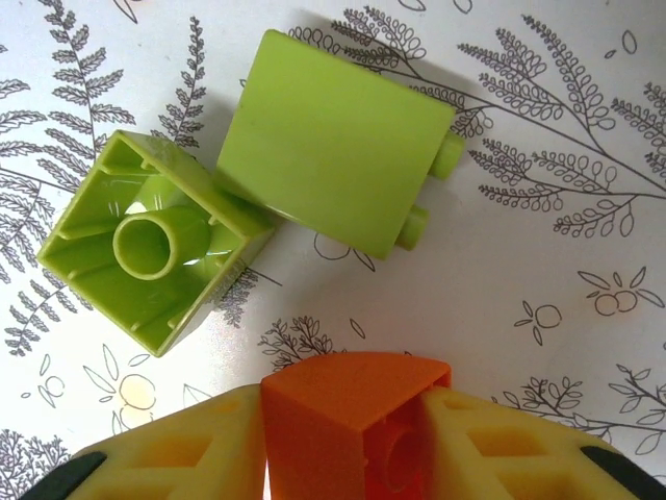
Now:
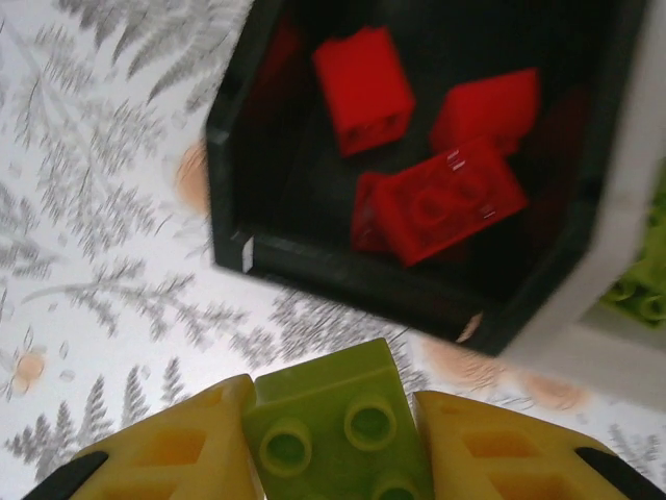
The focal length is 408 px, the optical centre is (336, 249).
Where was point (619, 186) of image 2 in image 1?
out of view
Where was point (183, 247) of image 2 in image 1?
out of view
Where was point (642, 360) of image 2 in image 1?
out of view
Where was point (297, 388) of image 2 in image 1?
moved
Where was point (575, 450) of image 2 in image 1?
on the gripper
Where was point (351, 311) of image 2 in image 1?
out of view
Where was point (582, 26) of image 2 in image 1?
out of view
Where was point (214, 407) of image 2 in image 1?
on the gripper
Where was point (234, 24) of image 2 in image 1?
out of view
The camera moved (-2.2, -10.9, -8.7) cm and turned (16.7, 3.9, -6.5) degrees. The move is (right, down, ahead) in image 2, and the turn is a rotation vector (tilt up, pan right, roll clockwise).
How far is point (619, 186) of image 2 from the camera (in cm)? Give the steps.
Match in image 1: out of view, so can't triangulate
Depth ≈ 11.5 cm
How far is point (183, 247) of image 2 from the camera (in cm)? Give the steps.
Match in image 1: out of view, so can't triangulate
Depth ≈ 19.9 cm
